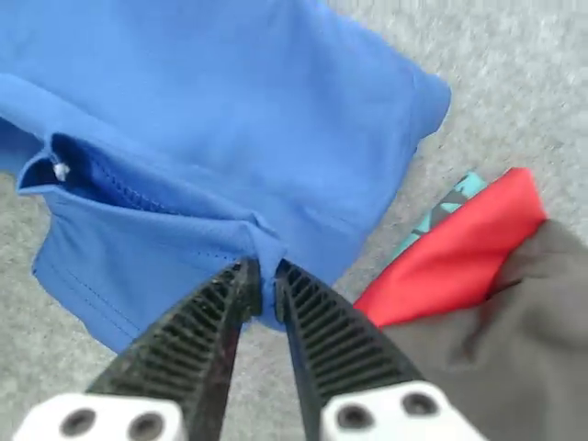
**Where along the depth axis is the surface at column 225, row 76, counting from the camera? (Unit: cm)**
21.4

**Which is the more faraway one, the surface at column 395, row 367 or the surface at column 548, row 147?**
surface at column 548, row 147

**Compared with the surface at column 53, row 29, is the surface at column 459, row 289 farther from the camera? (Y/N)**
Y

